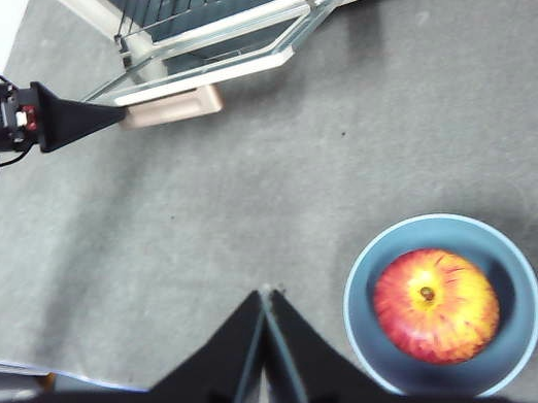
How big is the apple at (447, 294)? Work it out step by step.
True size ≈ 6.9 cm
Opposite edges: (396, 346), (475, 267)
Size in pixels = sqrt((475 - 396)^2 + (346 - 267)^2) = 112 px
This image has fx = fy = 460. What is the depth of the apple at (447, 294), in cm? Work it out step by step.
Depth = focal length * true size / size in pixels = 460 * 6.9 / 112 = 28.3 cm
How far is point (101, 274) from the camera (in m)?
0.570
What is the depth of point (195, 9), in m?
0.543
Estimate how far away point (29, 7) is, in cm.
98.6
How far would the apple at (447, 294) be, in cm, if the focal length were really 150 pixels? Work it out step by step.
Depth = focal length * true size / size in pixels = 150 * 6.9 / 112 = 9.2 cm
